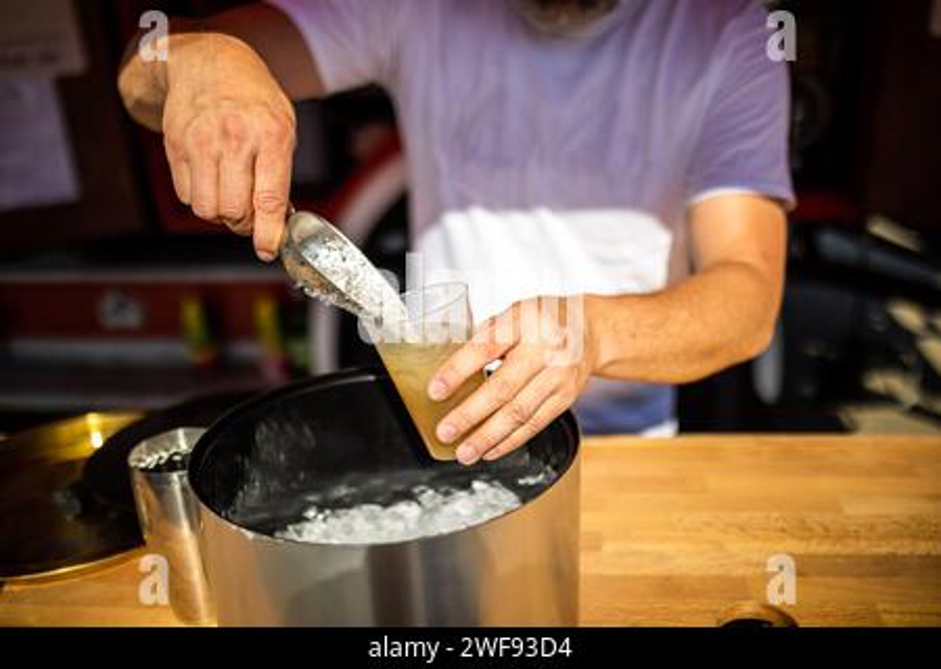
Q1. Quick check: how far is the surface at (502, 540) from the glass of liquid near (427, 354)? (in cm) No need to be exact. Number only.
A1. 17

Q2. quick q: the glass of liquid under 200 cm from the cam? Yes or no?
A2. Yes.

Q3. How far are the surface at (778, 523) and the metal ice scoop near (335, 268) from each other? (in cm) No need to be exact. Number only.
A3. 46

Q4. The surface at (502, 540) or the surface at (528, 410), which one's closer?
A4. surface at (502, 540)

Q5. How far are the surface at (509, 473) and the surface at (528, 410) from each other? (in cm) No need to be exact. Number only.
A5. 14

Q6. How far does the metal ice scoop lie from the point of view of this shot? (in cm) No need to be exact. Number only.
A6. 91

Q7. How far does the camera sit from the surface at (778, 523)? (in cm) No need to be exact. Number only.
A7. 113

